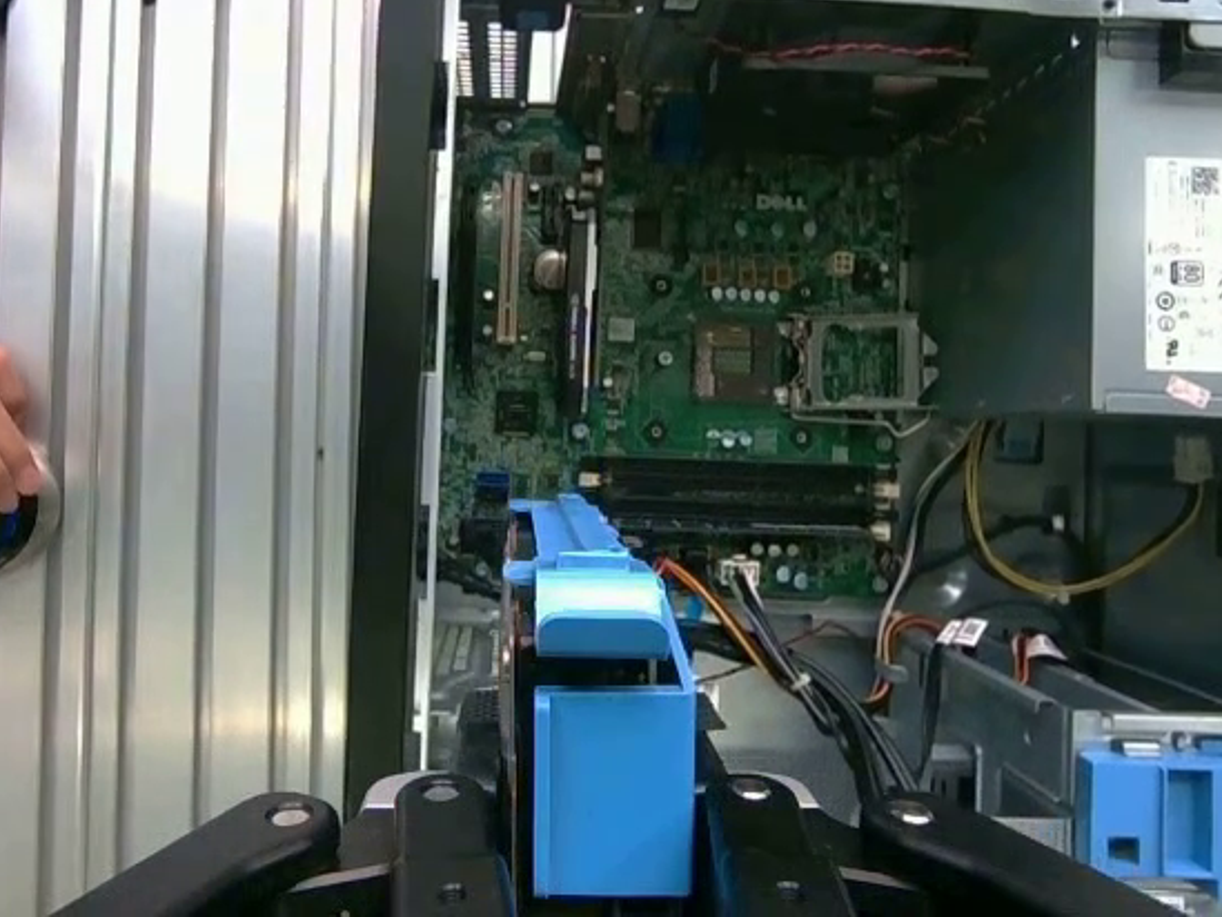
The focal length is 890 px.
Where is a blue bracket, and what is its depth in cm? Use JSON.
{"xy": [613, 748], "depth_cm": 11.1}
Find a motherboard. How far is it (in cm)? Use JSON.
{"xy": [684, 348], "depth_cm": 45.3}
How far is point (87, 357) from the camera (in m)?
0.467
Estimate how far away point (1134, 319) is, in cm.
31.4
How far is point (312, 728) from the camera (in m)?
0.461
